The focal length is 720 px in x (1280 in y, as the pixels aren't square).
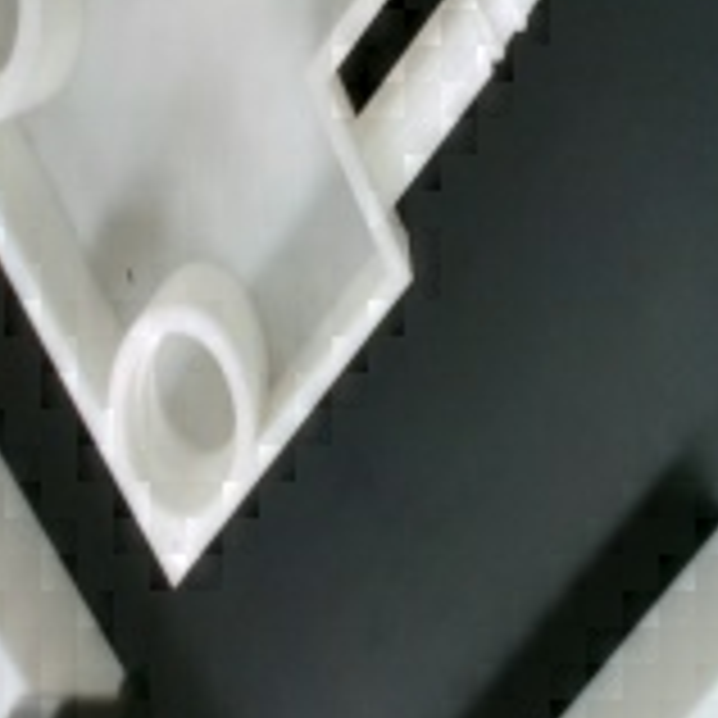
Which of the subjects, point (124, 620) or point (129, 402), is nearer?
point (129, 402)

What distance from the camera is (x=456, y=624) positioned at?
0.679 ft

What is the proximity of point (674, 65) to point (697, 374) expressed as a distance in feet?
0.159

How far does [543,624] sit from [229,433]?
0.095 metres

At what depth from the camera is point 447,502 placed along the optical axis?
7.92 inches

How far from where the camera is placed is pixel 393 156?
6.60 inches

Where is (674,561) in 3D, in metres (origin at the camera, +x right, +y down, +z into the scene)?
(0.092, 0.033, 0.203)

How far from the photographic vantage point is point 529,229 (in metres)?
0.188

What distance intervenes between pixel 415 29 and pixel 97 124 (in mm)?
80

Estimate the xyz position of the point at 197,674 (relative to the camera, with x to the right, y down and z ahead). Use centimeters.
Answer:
(-4.6, 5.1, 21.1)

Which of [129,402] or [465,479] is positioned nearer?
[129,402]

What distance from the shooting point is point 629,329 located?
19.2cm

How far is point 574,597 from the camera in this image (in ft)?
0.672

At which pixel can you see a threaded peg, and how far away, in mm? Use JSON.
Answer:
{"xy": [461, 29], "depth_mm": 163}

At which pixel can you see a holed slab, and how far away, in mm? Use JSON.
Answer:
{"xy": [124, 138], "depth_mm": 185}

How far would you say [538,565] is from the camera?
204 mm

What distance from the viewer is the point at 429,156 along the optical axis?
0.186 m

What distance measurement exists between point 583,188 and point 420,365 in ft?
0.167
